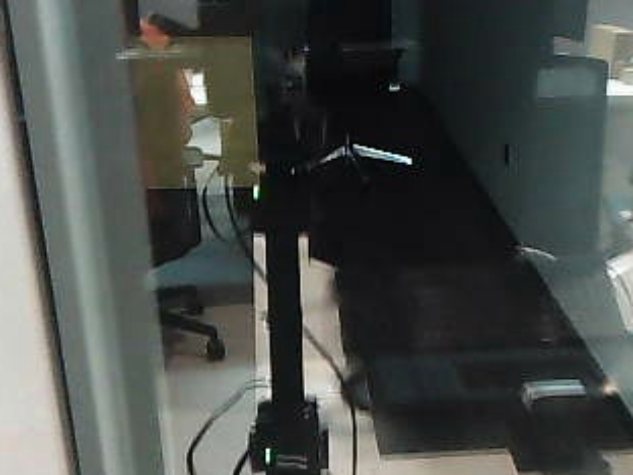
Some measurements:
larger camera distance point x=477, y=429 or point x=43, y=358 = point x=477, y=429
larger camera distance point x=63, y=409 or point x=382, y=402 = point x=382, y=402
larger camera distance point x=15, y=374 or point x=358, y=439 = point x=358, y=439
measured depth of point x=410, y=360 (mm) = 1273
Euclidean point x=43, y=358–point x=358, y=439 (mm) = 993
